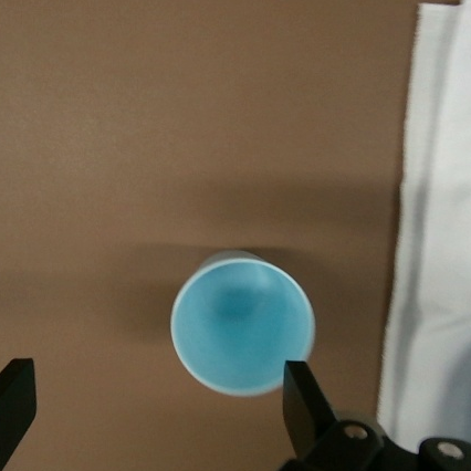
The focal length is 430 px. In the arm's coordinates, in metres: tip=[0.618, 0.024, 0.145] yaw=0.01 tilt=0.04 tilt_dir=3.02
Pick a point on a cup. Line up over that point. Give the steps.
Cup: pixel (242, 325)
Where the gripper would land: (174, 320)
Gap right in the picture ≈ 0.045 m
Gap up in the picture ≈ -0.023 m
Picture right, in the arm's axes = (cos(yaw), sin(yaw)) = (cos(0.01), sin(0.01)) = (1.000, 0.010)
Picture up, in the arm's axes = (-sin(yaw), cos(yaw)) = (-0.010, 1.000)
Move = gap right · picture right + gap up · picture up = 0.045 · (1.000, 0.010) + (-0.023) · (-0.010, 1.000) = (0.045, -0.023) m
New position = tip + move = (0.618, 0.024) + (0.045, -0.023) = (0.663, 0.001) m
Distance to move = √(0.045² + (-0.023)²) = 0.051 m
Lined up already (within 0.02 m)? 0.051 ≥ 0.02, so no
